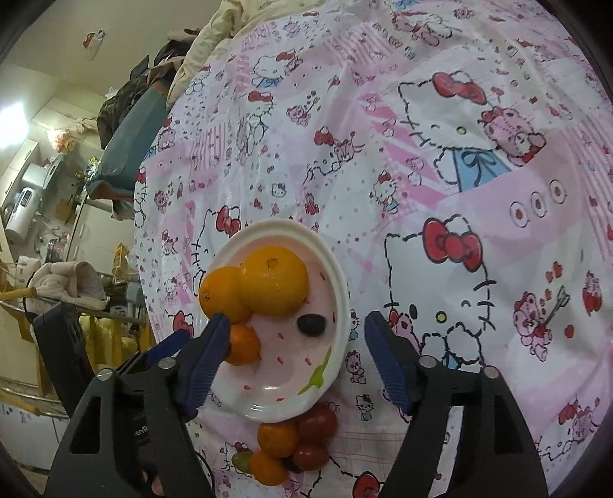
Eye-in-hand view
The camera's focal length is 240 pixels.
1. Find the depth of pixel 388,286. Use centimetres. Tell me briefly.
Estimated at 16.1 centimetres.
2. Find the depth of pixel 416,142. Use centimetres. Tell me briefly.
Estimated at 16.6 centimetres.
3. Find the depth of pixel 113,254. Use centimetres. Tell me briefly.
Estimated at 190.3 centimetres.
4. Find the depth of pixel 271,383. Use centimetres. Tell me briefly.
Estimated at 20.7 centimetres.
